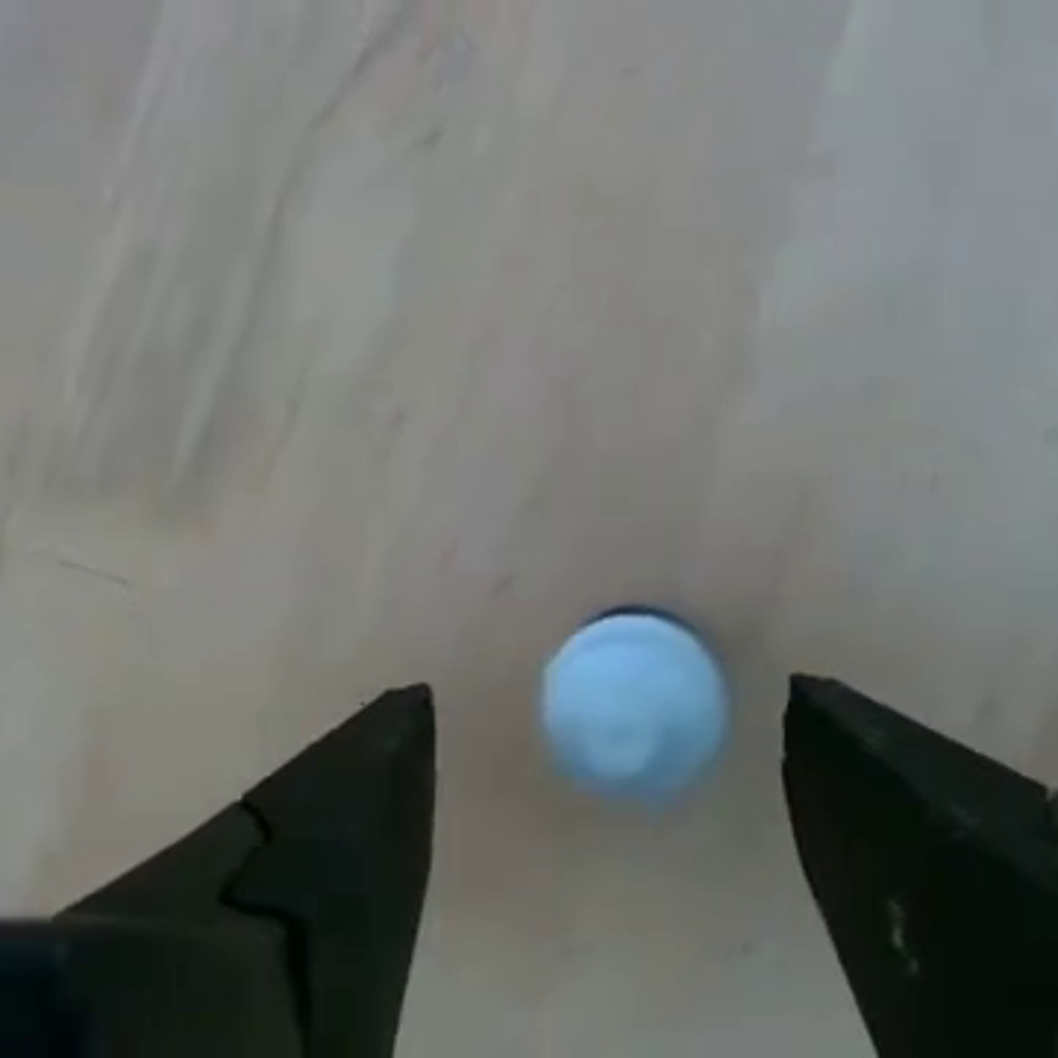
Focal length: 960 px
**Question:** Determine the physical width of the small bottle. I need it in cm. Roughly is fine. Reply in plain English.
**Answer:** Best guess: 2cm.

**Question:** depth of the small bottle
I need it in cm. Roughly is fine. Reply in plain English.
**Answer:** That's 10cm.

